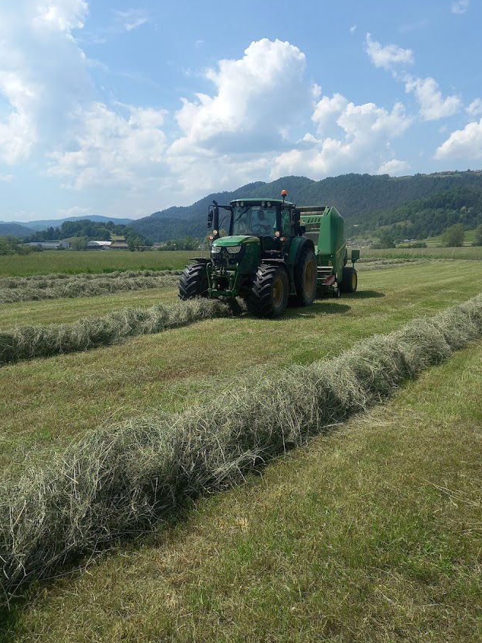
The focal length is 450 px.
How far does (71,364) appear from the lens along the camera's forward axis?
636 cm

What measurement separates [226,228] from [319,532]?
8.58m

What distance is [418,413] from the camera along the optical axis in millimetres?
4596

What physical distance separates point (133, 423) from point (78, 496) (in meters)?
0.91

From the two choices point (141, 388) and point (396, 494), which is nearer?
point (396, 494)

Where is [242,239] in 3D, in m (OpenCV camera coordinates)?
(0.03, -1.72, 9.41)

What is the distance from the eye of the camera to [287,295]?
9950 millimetres

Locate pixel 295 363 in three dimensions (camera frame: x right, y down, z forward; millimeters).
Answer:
(743, 564, 6239)

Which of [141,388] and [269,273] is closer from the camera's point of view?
[141,388]

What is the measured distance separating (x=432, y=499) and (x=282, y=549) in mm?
1156

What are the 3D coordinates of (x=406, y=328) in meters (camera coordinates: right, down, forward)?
(2.64, 0.11, 7.21)

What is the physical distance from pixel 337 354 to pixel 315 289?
541 cm

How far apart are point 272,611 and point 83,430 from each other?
2589 millimetres

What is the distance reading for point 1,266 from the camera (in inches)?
927

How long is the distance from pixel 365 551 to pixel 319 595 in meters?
0.43

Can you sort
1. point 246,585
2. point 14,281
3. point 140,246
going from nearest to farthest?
point 246,585
point 14,281
point 140,246

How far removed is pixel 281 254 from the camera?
1002cm

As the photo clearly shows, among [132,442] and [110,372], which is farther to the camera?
[110,372]

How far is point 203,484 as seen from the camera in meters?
3.27

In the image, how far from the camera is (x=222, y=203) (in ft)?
37.7

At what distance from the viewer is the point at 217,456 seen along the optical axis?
3410mm

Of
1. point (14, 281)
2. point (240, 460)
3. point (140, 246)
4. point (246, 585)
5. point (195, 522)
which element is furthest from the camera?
point (140, 246)

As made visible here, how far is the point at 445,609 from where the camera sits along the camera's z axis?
2169 millimetres
